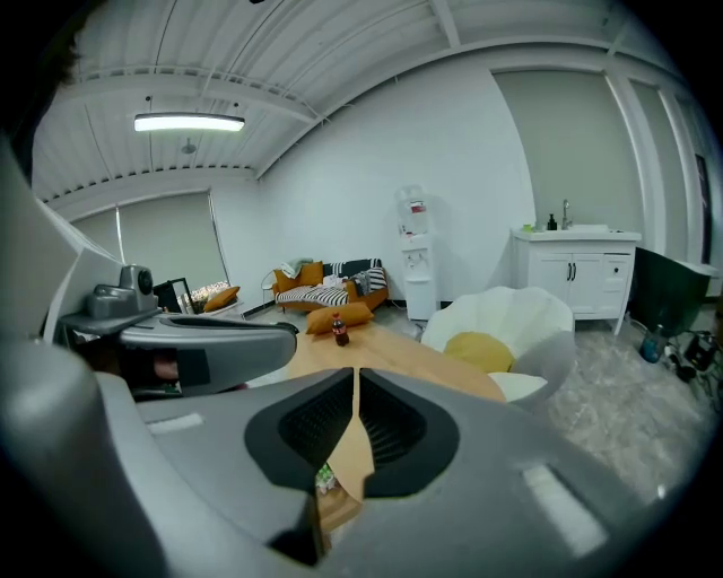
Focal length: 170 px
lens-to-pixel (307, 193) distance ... 231 centimetres
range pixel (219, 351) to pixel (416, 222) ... 161 centimetres
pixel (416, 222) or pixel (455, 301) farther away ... pixel (416, 222)
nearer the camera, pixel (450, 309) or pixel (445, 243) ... pixel (450, 309)
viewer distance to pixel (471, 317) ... 100 centimetres
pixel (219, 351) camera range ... 7 centimetres
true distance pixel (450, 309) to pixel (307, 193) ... 241 centimetres
